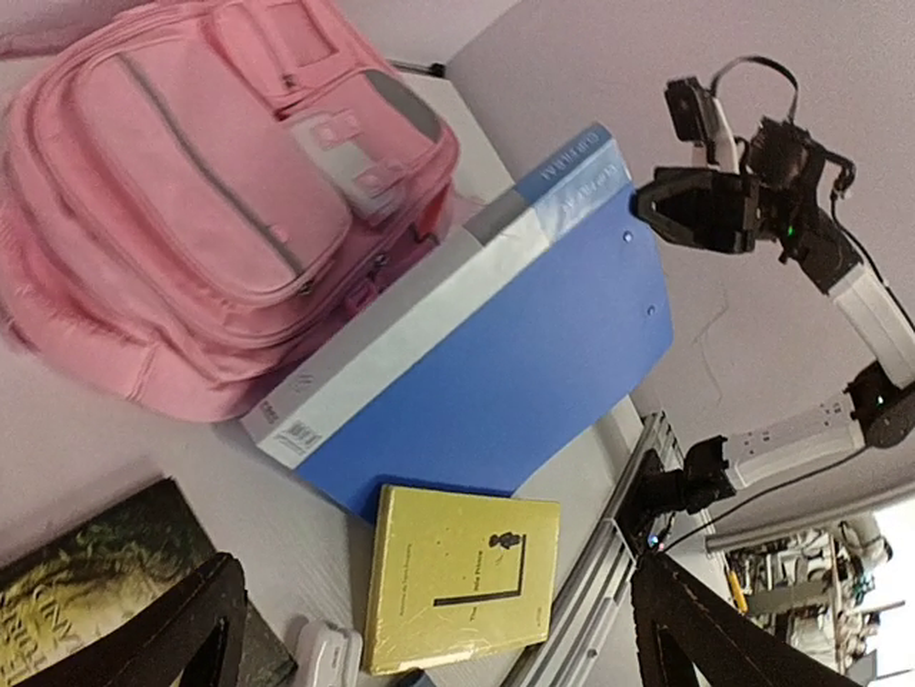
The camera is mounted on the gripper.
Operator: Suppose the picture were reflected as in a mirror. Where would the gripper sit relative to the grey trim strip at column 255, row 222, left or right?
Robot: left
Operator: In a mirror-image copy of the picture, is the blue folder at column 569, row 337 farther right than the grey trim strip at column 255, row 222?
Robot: no
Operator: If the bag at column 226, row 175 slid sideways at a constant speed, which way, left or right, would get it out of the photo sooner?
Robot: left
